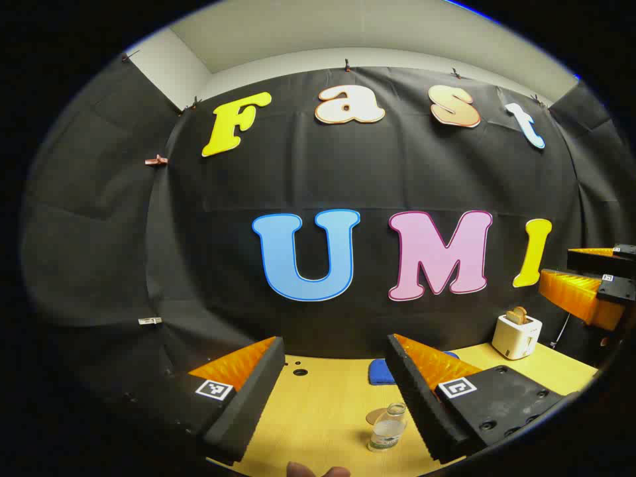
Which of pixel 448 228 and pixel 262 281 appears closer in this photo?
pixel 448 228

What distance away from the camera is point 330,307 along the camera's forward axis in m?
0.626

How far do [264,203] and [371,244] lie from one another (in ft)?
1.161

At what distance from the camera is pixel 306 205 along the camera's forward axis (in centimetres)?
61.2

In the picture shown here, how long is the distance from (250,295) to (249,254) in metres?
0.164

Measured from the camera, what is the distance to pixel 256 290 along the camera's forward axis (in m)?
0.664

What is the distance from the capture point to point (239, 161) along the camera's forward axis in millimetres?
654

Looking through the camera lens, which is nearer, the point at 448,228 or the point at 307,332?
the point at 448,228

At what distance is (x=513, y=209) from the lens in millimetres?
499

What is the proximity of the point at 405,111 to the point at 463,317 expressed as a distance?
84.8 cm

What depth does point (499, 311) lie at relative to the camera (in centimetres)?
53.9

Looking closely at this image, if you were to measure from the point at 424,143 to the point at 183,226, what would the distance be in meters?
0.932

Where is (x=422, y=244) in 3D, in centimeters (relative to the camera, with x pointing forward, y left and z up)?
(56.2, -30.2, -1.8)

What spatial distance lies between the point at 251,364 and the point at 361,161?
62.8 centimetres

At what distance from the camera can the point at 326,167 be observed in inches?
23.93

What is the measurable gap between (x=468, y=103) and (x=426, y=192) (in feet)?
1.671

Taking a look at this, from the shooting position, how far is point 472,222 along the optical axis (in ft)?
1.755

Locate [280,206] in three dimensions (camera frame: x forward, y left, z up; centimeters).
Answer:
(62.3, 11.3, 10.9)

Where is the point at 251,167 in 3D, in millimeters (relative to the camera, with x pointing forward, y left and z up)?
(645, 224, 268)

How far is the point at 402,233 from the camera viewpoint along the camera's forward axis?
570 millimetres

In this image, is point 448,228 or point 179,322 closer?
point 448,228
